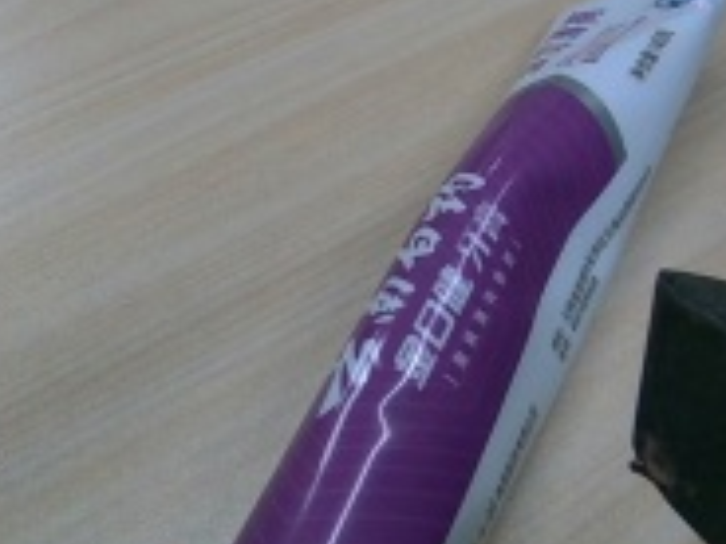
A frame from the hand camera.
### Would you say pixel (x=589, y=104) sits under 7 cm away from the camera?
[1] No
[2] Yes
1

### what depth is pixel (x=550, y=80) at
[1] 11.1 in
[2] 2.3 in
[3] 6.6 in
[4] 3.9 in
3

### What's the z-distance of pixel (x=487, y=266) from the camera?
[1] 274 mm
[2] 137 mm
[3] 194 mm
2

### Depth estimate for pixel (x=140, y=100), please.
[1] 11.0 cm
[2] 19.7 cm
2

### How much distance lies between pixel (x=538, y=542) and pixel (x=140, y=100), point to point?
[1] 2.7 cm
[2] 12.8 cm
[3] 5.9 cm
2

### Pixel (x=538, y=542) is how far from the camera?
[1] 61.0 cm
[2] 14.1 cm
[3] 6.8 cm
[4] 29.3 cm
2

